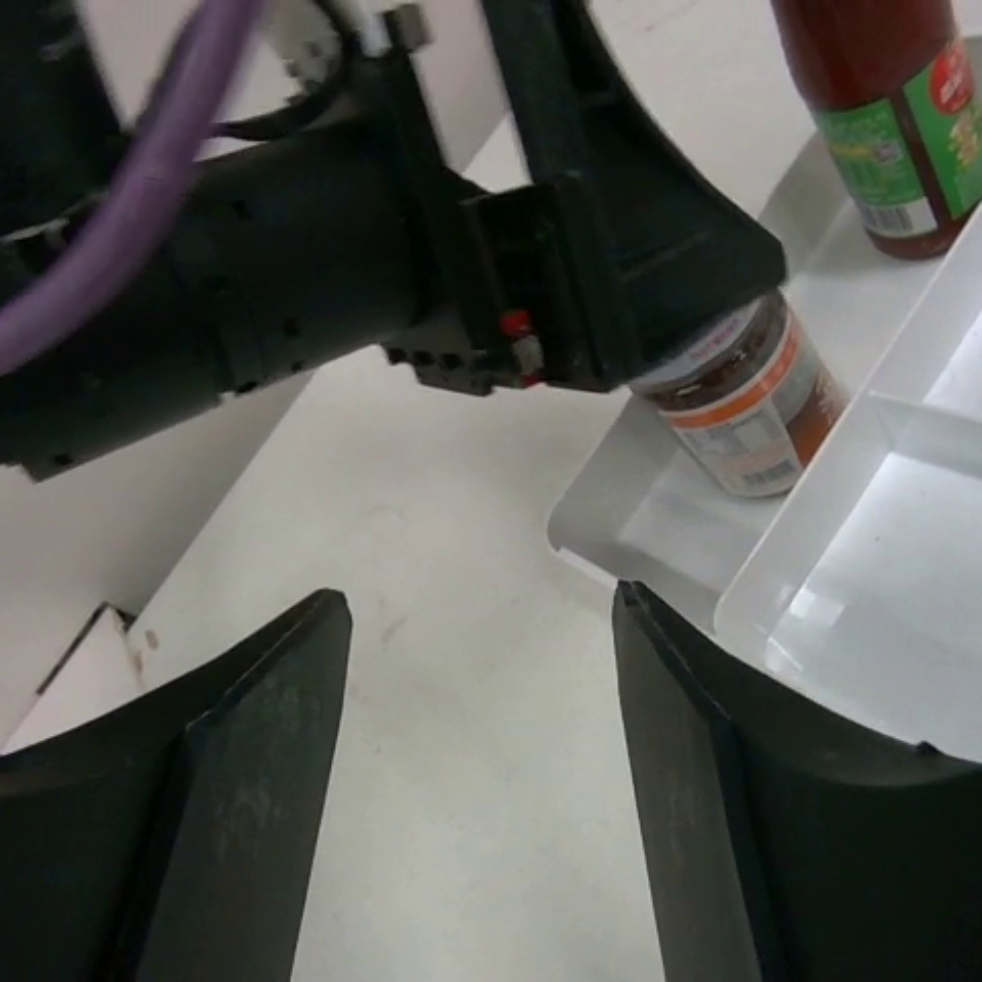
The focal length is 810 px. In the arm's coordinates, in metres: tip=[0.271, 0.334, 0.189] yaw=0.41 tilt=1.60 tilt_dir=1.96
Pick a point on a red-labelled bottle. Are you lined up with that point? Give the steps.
Red-labelled bottle: at (878, 66)
Where the gripper would land, going straight down: (819, 840)
Offset right in the picture ≈ 0.116 m
Offset up in the picture ≈ 0.196 m
Picture right, in the arm's axes = (cos(yaw), sin(yaw)) = (cos(0.41), sin(0.41)) = (0.917, 0.399)
Picture up, in the arm's axes = (-sin(yaw), cos(yaw)) = (-0.399, 0.917)
Move = offset right × picture right + offset up × picture up = 0.116 × (0.917, 0.399) + 0.196 × (-0.399, 0.917) = (0.028, 0.226) m
Goal = tip + move = (0.271, 0.334) + (0.028, 0.226) = (0.299, 0.560) m
Length of the move = √(0.028² + 0.226²) = 0.228 m
Lined up (within 0.02 m)? 0.228 ≥ 0.02, so no
